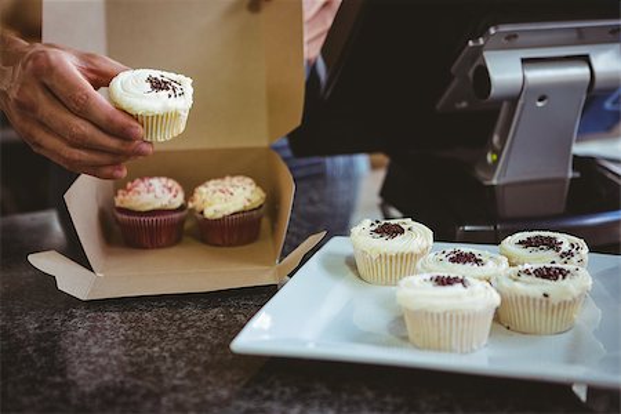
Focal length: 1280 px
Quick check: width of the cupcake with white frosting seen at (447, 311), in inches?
Around 2.7 inches across.
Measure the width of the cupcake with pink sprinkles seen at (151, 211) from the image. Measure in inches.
I'd say 2.7 inches.
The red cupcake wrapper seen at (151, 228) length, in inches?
My estimate is 2.3 inches.
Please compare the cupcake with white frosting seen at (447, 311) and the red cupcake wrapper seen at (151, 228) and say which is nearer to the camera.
Looks like the cupcake with white frosting.
